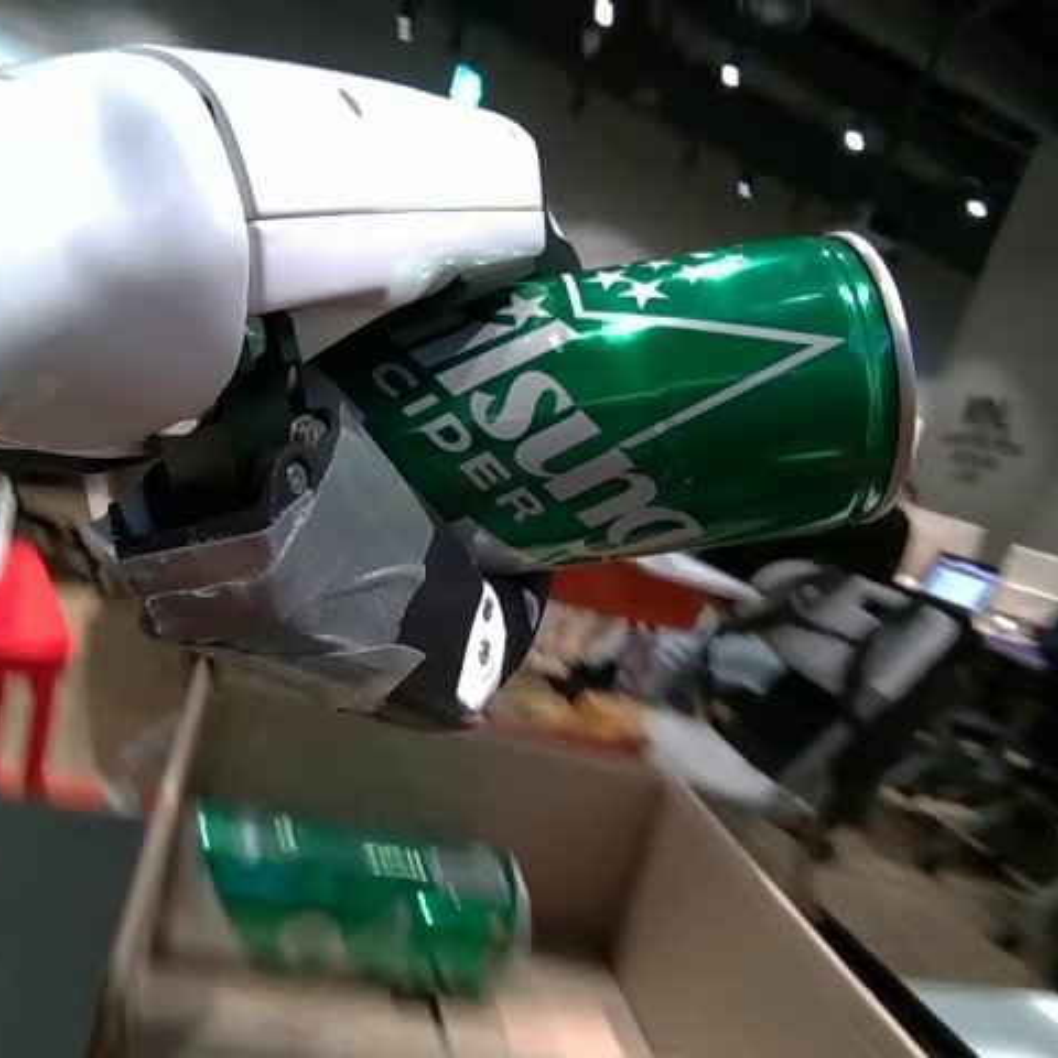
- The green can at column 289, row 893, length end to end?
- 5.2 inches
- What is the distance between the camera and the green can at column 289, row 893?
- 12.5 inches
